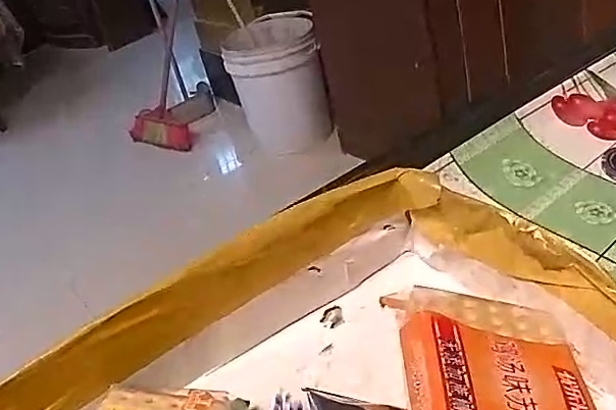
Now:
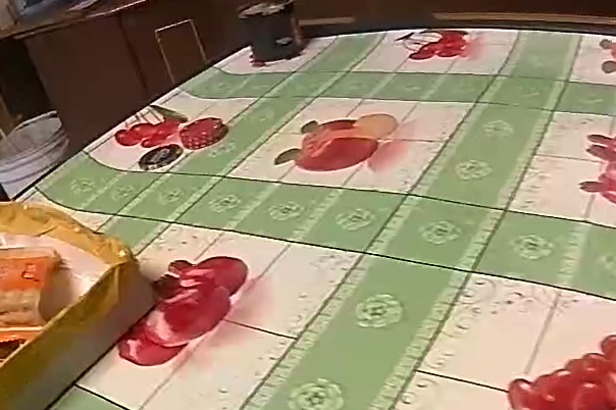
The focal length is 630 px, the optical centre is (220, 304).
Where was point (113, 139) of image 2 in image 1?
[550, 107]
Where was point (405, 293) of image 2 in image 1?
out of view
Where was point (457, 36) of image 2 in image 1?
out of view
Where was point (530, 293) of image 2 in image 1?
out of view
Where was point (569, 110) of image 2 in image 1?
out of view
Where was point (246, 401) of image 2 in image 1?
out of view
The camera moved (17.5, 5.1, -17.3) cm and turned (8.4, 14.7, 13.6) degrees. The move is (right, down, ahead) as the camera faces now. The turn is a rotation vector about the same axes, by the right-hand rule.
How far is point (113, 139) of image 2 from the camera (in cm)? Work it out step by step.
Match in image 1: (550, 107)
Lens distortion: too large to triangulate
Depth ~ 55.1 cm
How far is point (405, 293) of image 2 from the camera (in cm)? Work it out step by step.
Match in image 1: out of view, so can't triangulate
Depth ~ 29.4 cm
